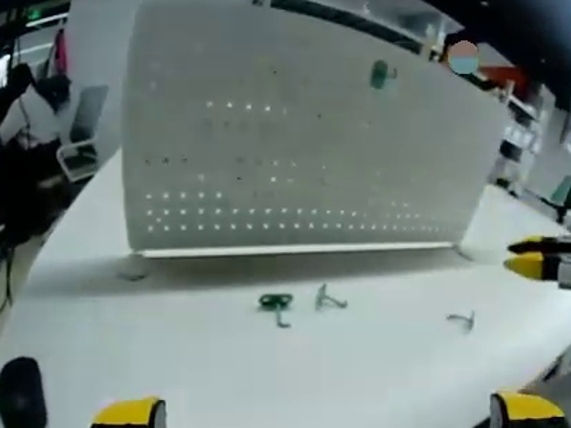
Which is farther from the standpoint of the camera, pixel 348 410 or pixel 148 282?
pixel 148 282

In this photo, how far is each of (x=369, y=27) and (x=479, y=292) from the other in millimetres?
2656

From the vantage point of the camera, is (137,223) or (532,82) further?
(532,82)

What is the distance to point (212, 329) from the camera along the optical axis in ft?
1.06

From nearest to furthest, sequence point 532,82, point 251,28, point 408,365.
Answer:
1. point 408,365
2. point 251,28
3. point 532,82

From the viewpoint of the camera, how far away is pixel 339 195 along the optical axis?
18.99 inches

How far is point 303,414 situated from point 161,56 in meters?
0.43

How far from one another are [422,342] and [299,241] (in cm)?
25.7

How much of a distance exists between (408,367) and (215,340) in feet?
0.76

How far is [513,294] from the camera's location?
1.562ft

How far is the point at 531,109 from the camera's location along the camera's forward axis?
9.938 ft

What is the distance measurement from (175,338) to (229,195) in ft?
0.70

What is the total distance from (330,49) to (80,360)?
492mm

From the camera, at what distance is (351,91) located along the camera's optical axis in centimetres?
40.4

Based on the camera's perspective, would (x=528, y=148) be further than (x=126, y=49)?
Yes

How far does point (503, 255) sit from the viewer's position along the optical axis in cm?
65.3

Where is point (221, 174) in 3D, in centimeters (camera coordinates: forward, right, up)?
(41.1, -9.1, 5.6)

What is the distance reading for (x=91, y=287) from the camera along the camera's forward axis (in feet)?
1.14

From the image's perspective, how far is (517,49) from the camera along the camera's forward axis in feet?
8.81

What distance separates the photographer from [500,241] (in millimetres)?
749

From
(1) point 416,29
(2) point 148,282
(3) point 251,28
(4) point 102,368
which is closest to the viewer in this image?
(4) point 102,368

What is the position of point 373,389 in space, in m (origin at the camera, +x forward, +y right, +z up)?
(0.267, 0.091, -0.187)

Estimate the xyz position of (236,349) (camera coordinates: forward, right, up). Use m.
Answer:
(0.301, -0.057, -0.146)
